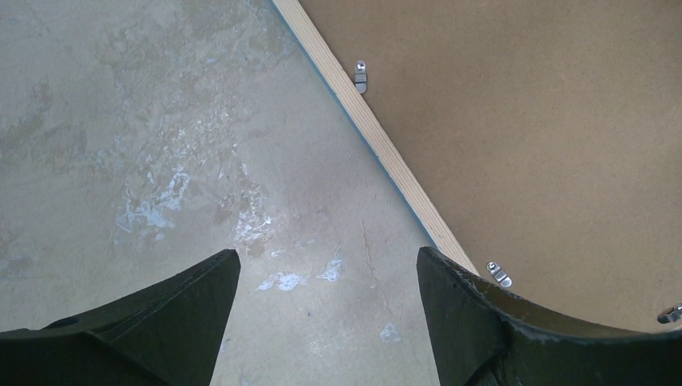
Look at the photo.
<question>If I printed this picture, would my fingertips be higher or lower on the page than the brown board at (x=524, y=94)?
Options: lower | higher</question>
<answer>lower</answer>
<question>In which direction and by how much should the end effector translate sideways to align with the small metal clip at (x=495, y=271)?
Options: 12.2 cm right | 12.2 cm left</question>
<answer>12.2 cm right</answer>
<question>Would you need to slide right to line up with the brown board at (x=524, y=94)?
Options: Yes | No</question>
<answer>Yes</answer>
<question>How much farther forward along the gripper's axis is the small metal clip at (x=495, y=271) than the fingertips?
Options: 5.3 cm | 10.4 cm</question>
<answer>5.3 cm</answer>
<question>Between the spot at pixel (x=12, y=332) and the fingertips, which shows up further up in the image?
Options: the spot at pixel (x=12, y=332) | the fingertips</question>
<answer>the fingertips</answer>
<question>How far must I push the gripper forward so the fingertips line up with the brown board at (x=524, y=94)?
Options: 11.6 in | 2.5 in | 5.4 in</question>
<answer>5.4 in</answer>
